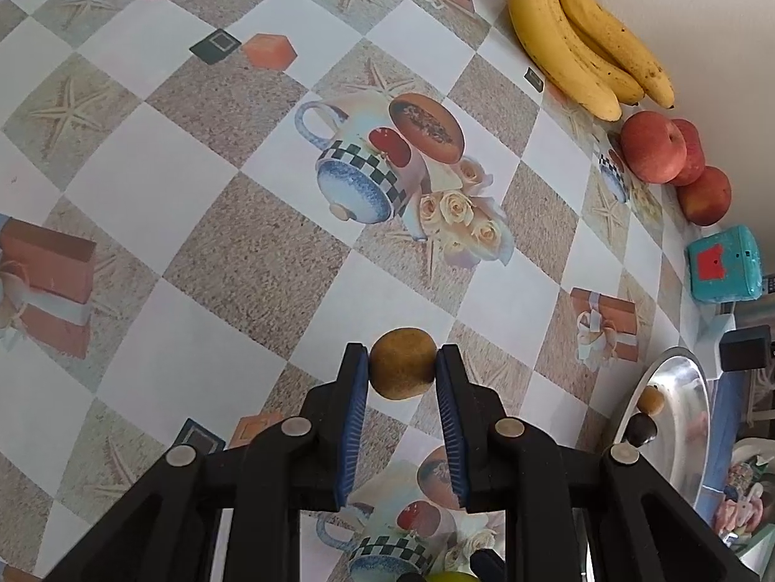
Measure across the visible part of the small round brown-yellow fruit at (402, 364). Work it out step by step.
Physical span ≈ 2.5 cm
Opposite edges: (402, 327), (402, 399)
Span in the image = 399 - 327 = 72 px
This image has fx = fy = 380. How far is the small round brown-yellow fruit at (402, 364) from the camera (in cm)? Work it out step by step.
Distance from the camera = focal length * physical span / span in the image = 380 * 2.5 / 72 = 13.2 cm
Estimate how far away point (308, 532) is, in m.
0.14
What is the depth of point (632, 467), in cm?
5.7
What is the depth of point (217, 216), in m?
0.16
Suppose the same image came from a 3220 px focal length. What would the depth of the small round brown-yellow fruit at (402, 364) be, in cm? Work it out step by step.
Distance from the camera = focal length * physical span / span in the image = 3220 * 2.5 / 72 = 111.8 cm
